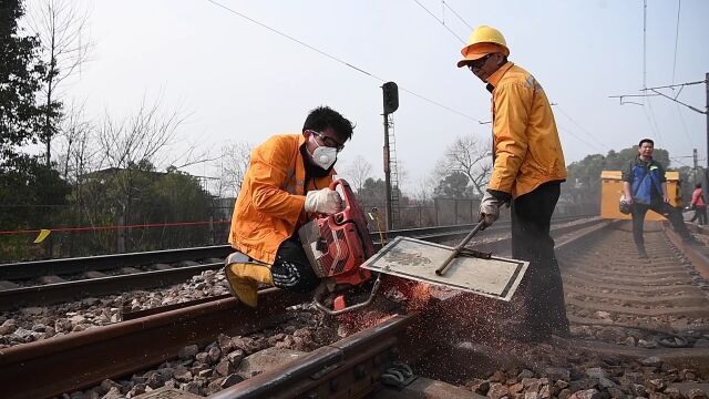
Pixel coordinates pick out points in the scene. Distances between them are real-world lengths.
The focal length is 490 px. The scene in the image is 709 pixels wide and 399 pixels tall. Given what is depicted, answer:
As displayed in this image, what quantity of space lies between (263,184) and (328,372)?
150 centimetres

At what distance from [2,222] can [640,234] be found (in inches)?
594

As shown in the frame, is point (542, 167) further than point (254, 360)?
Yes

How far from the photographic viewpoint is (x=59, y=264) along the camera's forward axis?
20.9ft

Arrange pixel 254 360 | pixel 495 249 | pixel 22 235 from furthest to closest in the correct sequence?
1. pixel 22 235
2. pixel 495 249
3. pixel 254 360

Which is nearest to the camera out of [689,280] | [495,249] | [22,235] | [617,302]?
[617,302]

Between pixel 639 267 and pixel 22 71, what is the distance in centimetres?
1830

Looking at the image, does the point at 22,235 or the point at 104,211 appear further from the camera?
the point at 104,211

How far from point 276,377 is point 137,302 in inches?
143

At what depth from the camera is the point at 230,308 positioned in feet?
11.5

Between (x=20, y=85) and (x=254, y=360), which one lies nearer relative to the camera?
(x=254, y=360)

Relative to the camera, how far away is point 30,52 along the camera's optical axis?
53.9 ft

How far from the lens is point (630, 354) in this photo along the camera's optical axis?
3057 millimetres

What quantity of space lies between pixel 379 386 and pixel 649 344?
2.13 m

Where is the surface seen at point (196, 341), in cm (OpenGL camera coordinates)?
(-101, -91, -317)

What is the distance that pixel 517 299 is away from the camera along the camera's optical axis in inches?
156

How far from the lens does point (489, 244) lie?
8.93 meters

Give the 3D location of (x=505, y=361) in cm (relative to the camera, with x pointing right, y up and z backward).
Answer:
(85, -92, -279)

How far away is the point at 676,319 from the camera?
13.8 ft

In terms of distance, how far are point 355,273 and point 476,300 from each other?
3.71 feet

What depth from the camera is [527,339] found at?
333 centimetres

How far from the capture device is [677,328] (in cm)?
382

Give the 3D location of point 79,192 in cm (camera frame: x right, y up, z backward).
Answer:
(-854, 22, -1532)
